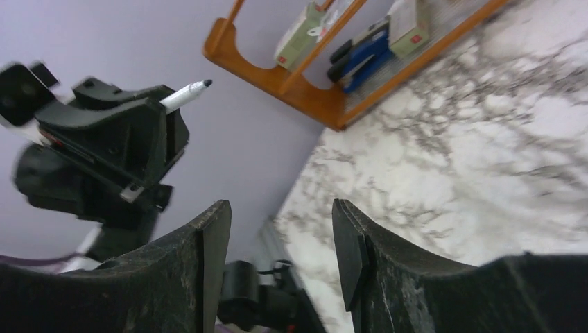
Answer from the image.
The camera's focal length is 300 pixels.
[INFO] range to the white pen near [191, 91] from gripper tips: 9.4 centimeters
